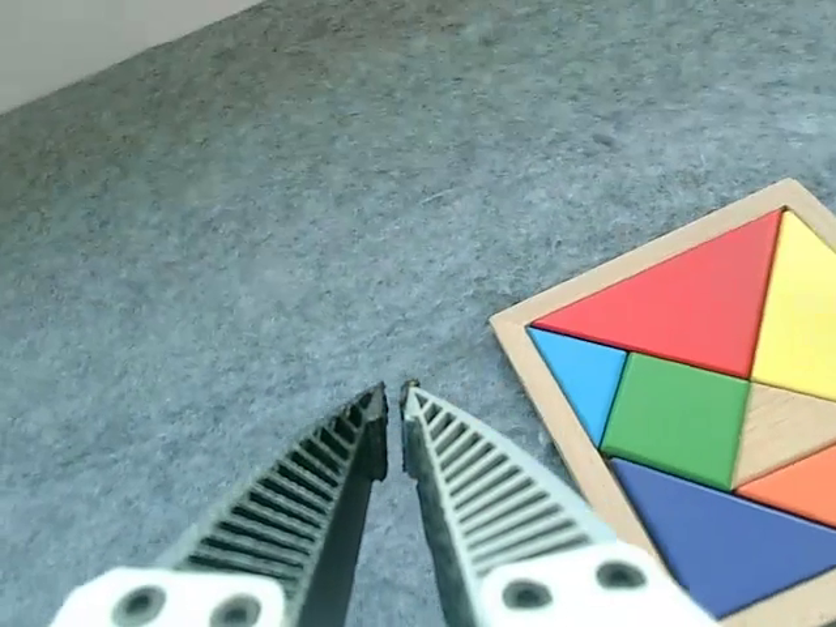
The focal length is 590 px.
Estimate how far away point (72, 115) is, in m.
0.387
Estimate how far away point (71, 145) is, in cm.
36.8
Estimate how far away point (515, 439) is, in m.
0.197
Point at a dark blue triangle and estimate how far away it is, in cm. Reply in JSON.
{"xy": [736, 551], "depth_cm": 15.6}
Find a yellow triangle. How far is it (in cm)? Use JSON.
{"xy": [797, 342], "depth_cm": 17.9}
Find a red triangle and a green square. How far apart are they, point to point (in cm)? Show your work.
Red triangle: at (689, 310), depth ≈ 19.4 cm
Green square: at (674, 423), depth ≈ 17.6 cm
Offset across the image ≈ 3.6 cm
Depth offset = 19.4 − 17.6 = 1.8 cm
Distance = √(offset across the image² + depth offset²) = √(3.6² + 1.8²) = 4.0 cm
